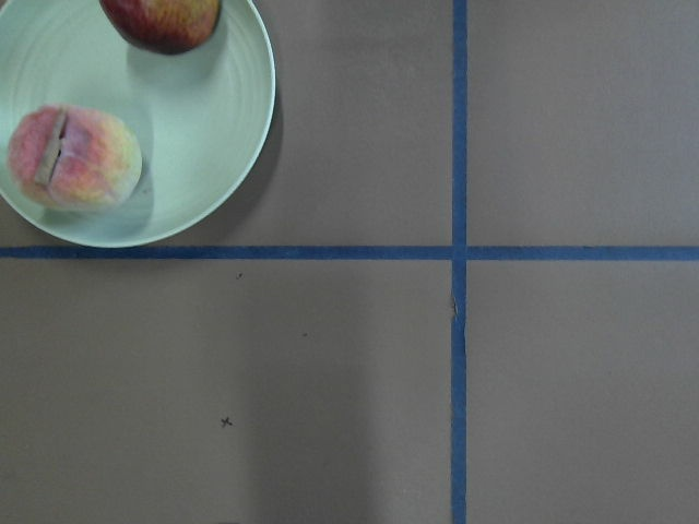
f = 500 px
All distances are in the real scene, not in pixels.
Going straight from the point at (279, 379) to the point at (228, 486) covers 85 mm.
Going straight from the point at (673, 406) to the point at (184, 261) covers 357 mm.
Going straight from the point at (115, 383) to the point at (481, 159) covers 314 mm.
From the viewpoint of this photo, the point at (279, 379) is 364 mm away.
From where the picture was taken, the point at (673, 406) is about 339 mm away.
From the viewpoint of this photo, the point at (184, 261) is 376 mm away.
